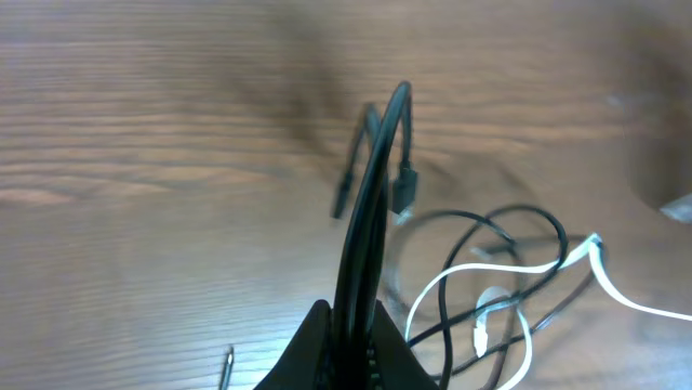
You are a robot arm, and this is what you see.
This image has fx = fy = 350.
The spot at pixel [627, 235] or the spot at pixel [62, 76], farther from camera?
The spot at pixel [627, 235]

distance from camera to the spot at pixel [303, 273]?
315 mm

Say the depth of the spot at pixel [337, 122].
340 mm

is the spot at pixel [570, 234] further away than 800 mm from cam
No

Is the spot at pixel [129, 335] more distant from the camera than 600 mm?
No

